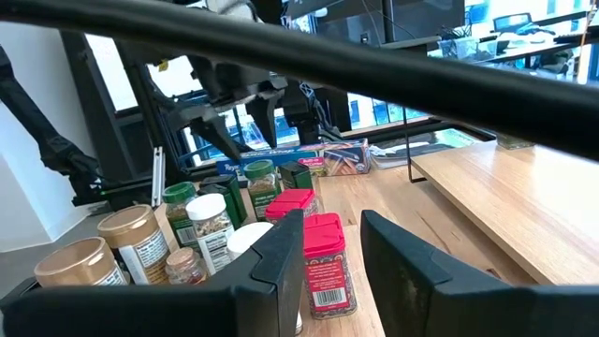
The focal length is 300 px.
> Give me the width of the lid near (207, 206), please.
4.2cm
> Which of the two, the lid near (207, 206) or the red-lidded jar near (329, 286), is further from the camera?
the lid
